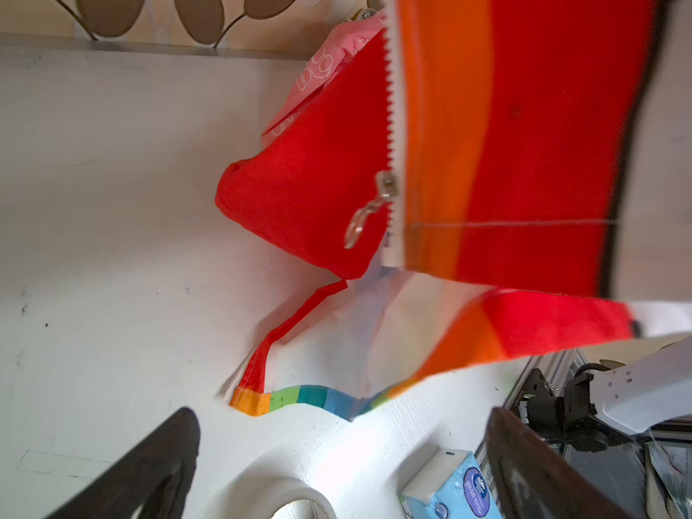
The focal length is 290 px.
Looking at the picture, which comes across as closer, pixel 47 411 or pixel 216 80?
pixel 47 411

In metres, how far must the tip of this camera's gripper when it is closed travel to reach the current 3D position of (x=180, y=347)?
0.273

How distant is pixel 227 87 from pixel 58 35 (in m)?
0.193

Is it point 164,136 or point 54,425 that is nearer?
point 54,425

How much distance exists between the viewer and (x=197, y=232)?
35.0 cm

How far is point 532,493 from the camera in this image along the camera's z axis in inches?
2.84

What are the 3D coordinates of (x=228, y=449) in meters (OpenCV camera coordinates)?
(-0.120, 0.182, 0.297)

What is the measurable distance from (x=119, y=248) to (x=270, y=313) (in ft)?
0.568

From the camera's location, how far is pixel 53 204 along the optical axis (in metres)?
0.288

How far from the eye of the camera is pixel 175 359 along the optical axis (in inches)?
11.73

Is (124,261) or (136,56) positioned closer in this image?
(124,261)

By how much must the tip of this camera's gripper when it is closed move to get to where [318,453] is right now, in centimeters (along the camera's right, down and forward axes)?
(-3.1, 16.0, 24.4)

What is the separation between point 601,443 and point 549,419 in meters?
0.074

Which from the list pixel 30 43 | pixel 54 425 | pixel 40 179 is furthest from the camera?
pixel 30 43

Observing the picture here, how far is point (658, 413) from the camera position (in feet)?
1.188

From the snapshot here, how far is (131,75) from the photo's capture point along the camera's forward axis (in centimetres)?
37.4

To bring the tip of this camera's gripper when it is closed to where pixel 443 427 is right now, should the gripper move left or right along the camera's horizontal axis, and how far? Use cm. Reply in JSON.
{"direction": "right", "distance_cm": 14.8}

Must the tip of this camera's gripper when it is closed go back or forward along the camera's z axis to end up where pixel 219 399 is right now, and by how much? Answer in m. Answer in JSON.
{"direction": "forward", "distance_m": 0.212}

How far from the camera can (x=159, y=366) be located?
289mm

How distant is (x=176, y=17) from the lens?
41.8 centimetres

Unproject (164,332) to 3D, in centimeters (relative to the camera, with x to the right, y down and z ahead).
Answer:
(-18.9, 7.1, 30.0)

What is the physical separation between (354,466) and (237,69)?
56.6cm

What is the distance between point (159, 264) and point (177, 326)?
68 millimetres

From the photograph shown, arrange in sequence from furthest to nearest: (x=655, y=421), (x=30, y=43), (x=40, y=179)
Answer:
1. (x=655, y=421)
2. (x=30, y=43)
3. (x=40, y=179)

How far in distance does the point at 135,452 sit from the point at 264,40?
1.990ft

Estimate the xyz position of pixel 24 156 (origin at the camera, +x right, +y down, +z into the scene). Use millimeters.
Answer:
(-323, -97, 289)

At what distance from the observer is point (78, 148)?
315 mm
